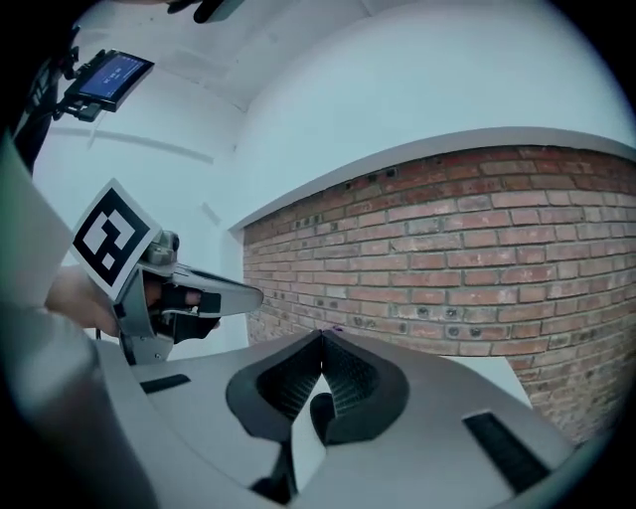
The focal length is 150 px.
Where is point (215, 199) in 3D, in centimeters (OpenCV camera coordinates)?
(-99.5, -53.8, 118.9)

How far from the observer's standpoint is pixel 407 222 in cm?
48.3

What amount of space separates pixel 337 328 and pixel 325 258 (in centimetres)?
31.8

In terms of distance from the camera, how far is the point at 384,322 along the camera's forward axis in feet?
1.687

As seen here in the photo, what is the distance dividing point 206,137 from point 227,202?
762 mm

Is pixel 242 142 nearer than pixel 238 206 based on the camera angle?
No

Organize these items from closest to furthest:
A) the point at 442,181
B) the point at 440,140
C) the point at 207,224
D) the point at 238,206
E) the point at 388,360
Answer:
the point at 388,360 → the point at 440,140 → the point at 442,181 → the point at 238,206 → the point at 207,224

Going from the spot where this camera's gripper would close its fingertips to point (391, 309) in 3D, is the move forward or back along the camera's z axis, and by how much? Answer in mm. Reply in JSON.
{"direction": "forward", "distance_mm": 397}

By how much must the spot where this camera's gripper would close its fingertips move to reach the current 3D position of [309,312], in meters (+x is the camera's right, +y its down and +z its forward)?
(-0.052, 0.235, 0.635)

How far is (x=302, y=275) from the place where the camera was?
785mm

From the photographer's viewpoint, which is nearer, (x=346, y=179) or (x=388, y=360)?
(x=388, y=360)

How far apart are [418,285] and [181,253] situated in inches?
63.12

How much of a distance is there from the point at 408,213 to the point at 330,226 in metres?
0.342

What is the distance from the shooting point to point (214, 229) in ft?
3.960

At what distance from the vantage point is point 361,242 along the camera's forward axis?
0.591 metres

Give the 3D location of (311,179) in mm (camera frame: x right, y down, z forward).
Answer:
(-39, -318, 577)

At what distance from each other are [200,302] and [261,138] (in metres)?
1.274

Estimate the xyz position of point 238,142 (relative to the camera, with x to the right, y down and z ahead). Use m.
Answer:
(-0.880, -1.222, 1.261)

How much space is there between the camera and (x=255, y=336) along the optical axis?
1.101 m

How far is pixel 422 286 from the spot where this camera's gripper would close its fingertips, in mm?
489

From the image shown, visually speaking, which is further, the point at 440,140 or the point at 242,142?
the point at 242,142

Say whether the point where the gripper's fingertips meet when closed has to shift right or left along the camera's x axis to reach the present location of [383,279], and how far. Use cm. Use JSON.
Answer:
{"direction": "right", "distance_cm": 23.7}

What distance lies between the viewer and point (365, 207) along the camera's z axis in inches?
23.06

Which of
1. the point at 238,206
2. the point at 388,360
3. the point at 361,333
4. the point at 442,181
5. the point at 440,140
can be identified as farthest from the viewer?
the point at 238,206

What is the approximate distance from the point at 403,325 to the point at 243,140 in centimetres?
188.9

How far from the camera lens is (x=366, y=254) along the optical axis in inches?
22.68

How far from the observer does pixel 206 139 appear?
1.067 metres
